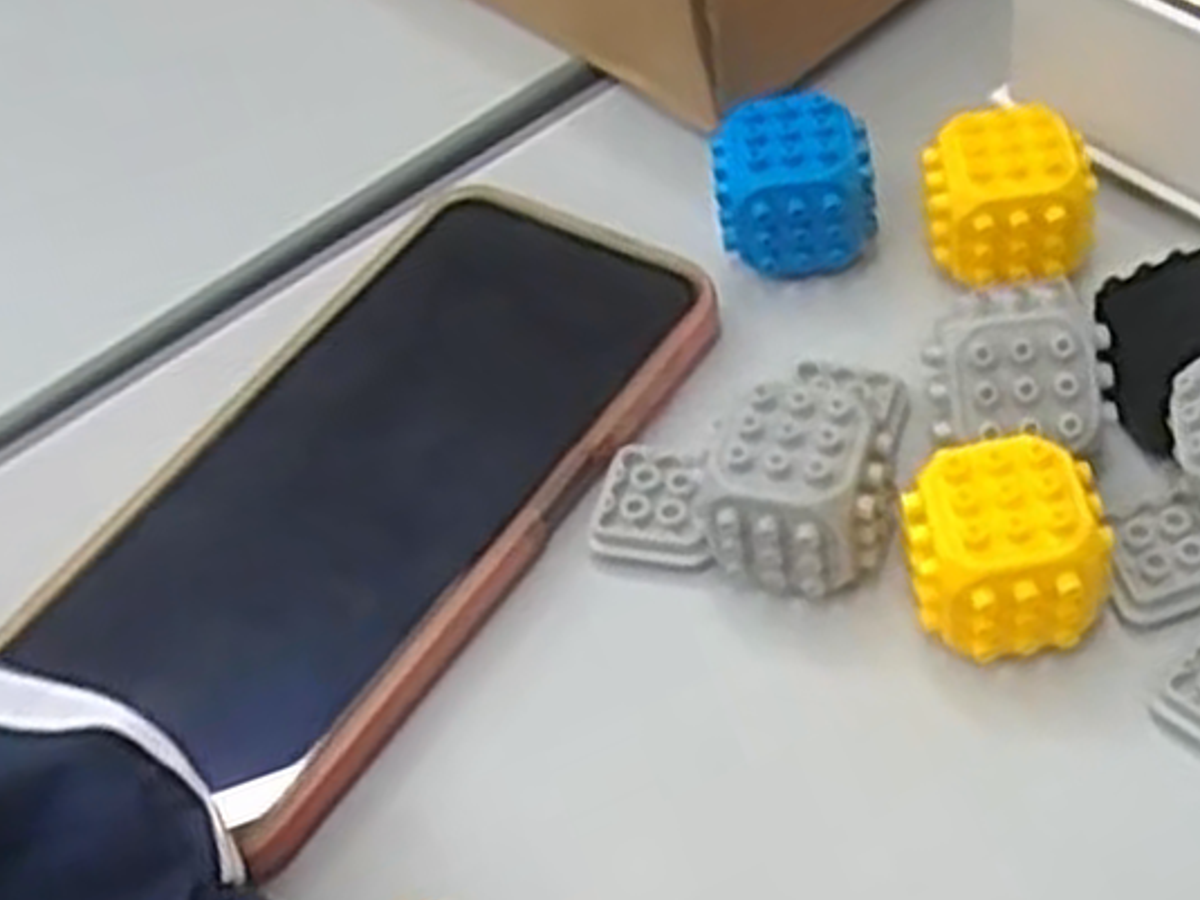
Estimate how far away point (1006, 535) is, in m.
0.32
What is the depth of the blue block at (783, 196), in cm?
41.0
